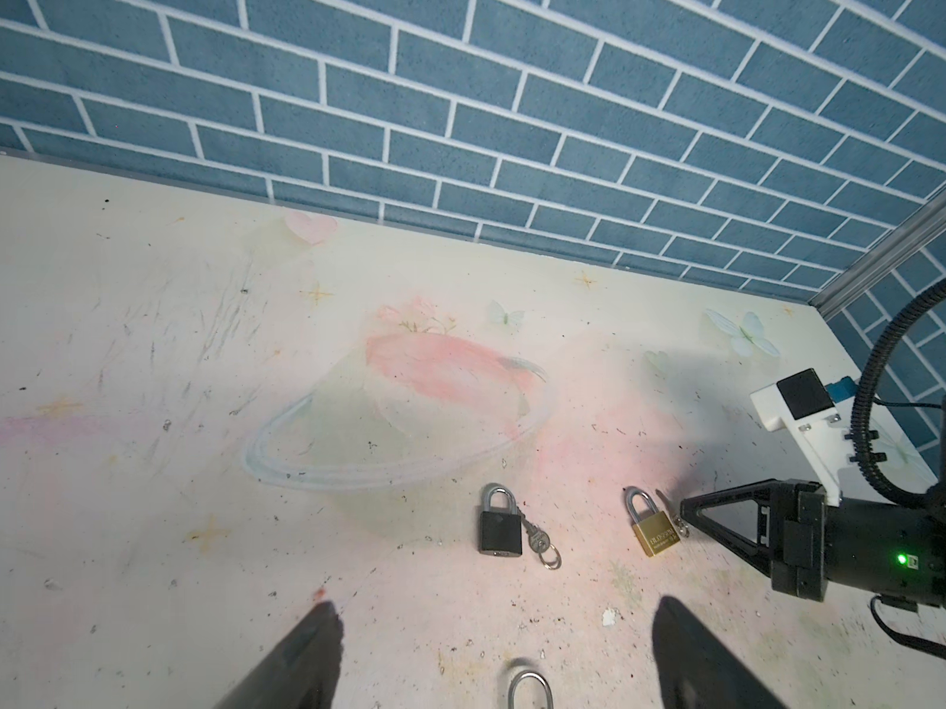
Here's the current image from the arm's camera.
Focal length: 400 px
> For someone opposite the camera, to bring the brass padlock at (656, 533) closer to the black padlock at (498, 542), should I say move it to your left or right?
right
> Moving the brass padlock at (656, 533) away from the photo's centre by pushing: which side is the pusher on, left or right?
left
